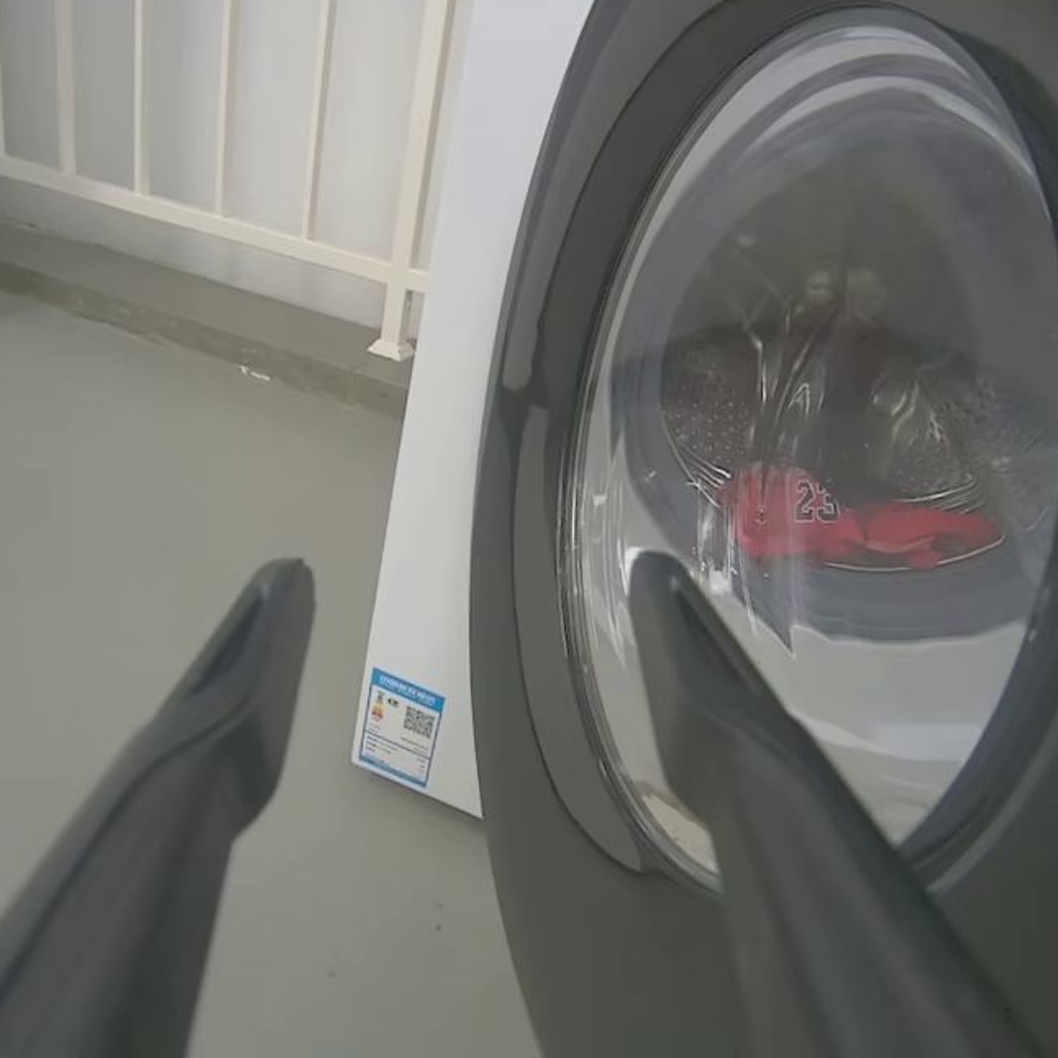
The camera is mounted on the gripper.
**Question:** How far off is the blue sticker from whoever took this picture?
**Answer:** 70.3 cm

**Question:** How wide is the blue sticker, for grasping purposes?
**Answer:** 7.3 cm

